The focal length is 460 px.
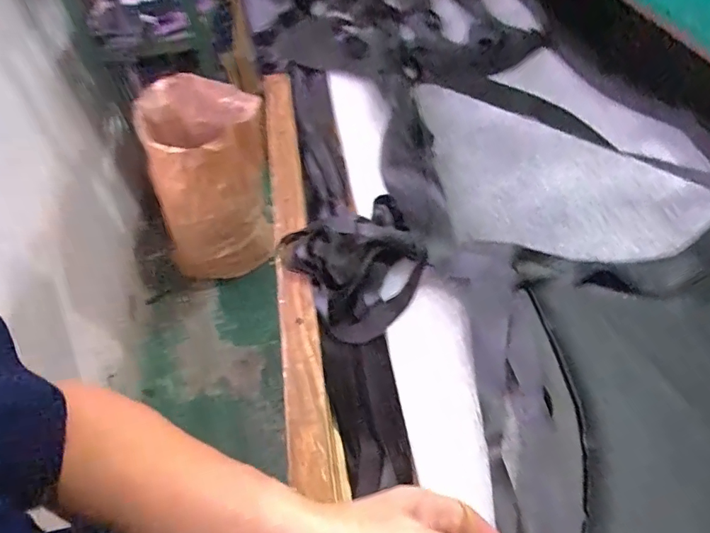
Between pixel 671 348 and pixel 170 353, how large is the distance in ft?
5.555

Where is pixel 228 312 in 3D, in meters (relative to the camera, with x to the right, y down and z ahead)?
(-0.479, 0.174, 1.748)

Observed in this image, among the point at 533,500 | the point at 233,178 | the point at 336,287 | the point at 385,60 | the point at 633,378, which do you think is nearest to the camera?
the point at 533,500

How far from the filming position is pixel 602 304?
0.430m

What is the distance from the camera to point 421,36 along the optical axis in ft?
2.925

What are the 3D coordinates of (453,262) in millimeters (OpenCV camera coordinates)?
(101, -4, 468)

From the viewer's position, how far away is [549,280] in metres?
0.444

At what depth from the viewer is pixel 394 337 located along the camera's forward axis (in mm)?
452

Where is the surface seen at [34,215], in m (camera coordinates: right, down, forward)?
(-1.123, -0.179, 1.611)

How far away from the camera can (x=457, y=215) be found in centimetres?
54.3

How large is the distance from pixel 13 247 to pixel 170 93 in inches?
33.84

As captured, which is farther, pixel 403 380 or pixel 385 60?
pixel 385 60

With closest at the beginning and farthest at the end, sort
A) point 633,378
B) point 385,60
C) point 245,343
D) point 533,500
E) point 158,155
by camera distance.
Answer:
1. point 533,500
2. point 633,378
3. point 385,60
4. point 158,155
5. point 245,343

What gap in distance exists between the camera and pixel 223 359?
5.533ft

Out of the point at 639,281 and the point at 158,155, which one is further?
the point at 158,155

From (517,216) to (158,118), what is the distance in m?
1.271

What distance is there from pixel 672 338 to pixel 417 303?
0.230 metres

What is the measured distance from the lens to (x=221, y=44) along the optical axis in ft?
6.230

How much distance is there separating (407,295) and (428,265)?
38mm

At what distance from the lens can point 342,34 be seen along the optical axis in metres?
0.816

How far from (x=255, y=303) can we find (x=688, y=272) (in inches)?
57.49

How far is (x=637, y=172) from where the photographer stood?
59.6cm

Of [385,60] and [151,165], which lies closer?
[385,60]
